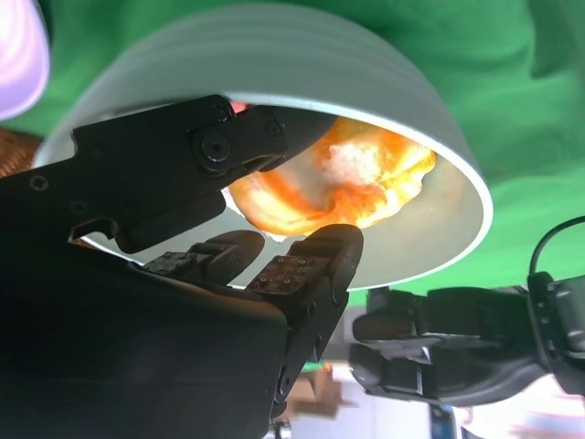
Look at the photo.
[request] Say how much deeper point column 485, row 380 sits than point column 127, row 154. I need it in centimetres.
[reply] 14.6cm
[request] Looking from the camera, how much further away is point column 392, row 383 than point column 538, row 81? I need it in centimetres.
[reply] 4.4cm
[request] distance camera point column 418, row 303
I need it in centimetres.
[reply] 23.1cm
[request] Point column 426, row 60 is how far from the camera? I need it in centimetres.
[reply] 17.3cm
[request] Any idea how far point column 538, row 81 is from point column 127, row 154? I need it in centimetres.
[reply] 21.2cm
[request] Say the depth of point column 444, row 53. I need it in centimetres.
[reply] 16.9cm
